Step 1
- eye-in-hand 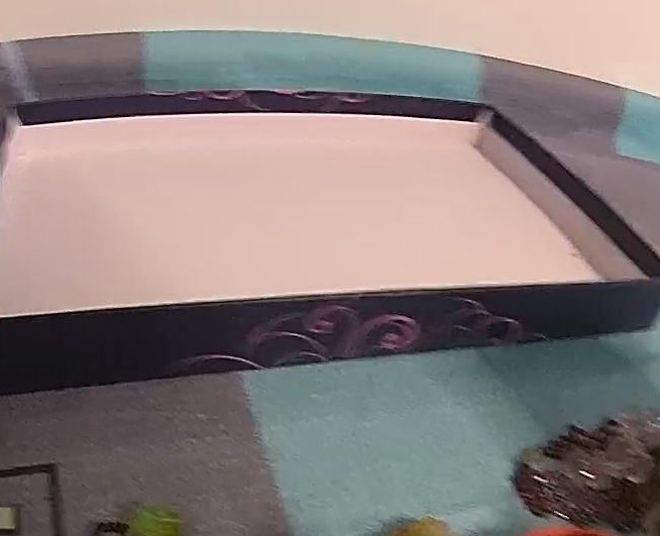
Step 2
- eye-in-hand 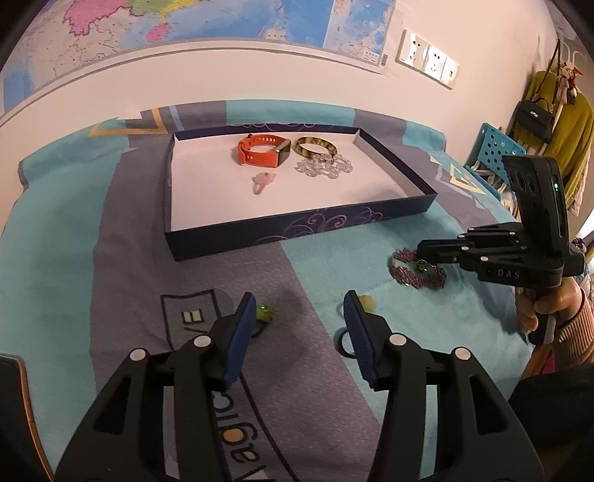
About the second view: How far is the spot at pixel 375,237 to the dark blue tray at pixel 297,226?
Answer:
roughly 85 mm
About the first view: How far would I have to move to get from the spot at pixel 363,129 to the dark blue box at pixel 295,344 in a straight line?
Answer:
Just about 203 mm.
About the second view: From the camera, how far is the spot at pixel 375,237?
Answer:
I'd estimate 217 mm.
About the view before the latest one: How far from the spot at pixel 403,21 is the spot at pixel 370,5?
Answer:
About 29 mm, straight-line.
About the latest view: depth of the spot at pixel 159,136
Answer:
Roughly 289 mm.
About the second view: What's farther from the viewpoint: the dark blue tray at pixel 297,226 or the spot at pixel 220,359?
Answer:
My answer is the dark blue tray at pixel 297,226.
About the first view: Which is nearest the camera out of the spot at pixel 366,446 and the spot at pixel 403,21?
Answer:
It looks like the spot at pixel 366,446 is nearer.
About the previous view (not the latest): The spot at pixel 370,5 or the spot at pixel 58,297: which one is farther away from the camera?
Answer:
The farther one is the spot at pixel 370,5.
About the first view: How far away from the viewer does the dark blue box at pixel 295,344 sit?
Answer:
Looks like 205 mm.
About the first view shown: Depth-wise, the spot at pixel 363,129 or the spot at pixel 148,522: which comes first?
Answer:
The closer one is the spot at pixel 148,522.
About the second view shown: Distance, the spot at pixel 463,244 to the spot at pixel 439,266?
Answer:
The distance is about 40 mm.
